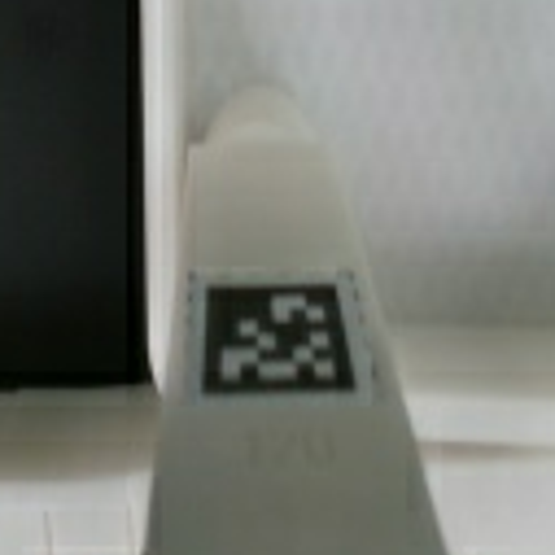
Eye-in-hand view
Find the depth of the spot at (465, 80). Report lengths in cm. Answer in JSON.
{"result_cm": 17.7}

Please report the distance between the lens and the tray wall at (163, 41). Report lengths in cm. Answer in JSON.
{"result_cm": 16.4}

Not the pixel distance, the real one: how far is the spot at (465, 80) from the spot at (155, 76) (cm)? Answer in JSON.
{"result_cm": 7.8}

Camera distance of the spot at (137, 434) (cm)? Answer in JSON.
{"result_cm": 17.4}

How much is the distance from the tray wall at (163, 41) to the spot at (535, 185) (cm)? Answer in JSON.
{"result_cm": 9.7}

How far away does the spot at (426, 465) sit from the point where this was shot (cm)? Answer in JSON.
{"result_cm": 16.6}

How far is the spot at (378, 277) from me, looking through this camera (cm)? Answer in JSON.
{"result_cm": 18.6}

